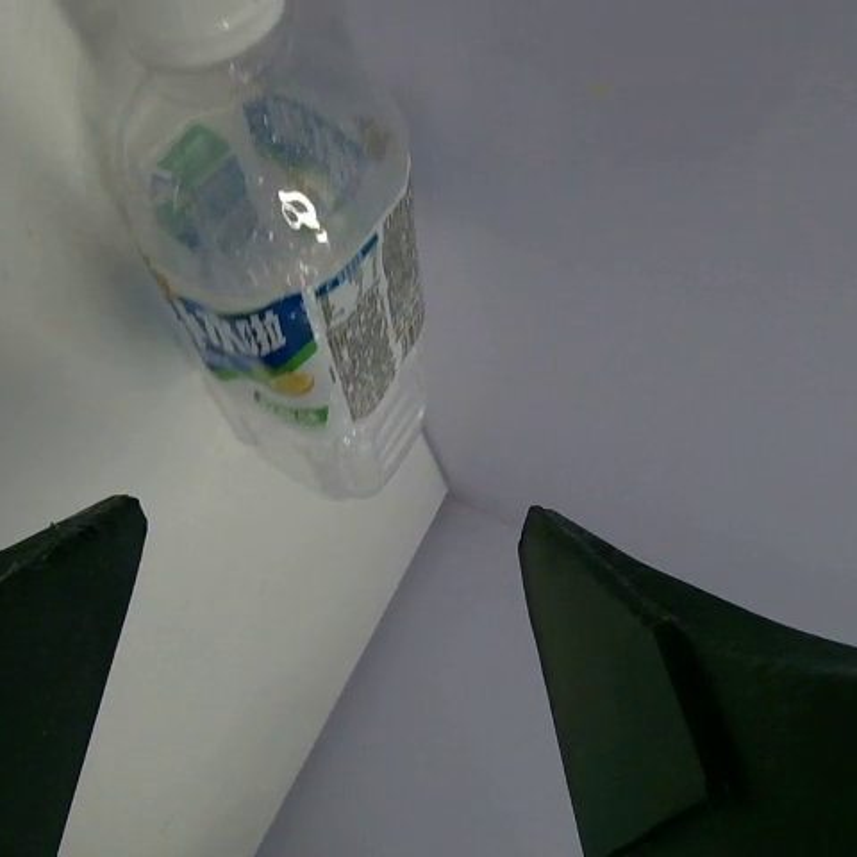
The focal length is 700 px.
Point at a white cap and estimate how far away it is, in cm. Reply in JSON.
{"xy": [184, 34], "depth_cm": 13.4}
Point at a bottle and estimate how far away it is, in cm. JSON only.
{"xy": [263, 159], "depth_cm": 14.8}
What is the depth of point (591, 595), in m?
0.102
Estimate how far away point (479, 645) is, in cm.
69.9
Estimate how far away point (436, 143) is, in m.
0.190
